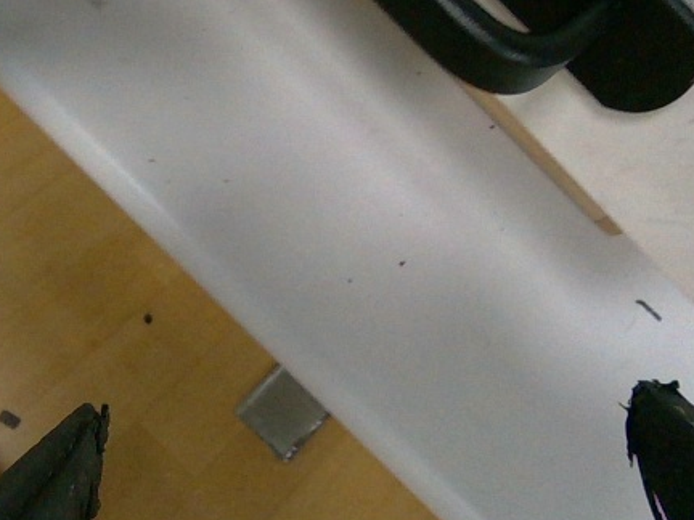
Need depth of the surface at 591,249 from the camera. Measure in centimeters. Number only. 32.2
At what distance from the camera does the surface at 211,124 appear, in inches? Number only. 10.8
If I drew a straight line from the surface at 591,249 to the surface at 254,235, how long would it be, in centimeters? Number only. 16.6
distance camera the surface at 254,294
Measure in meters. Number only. 0.262
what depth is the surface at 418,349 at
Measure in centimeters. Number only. 28.0
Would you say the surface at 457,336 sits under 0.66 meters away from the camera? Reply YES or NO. YES
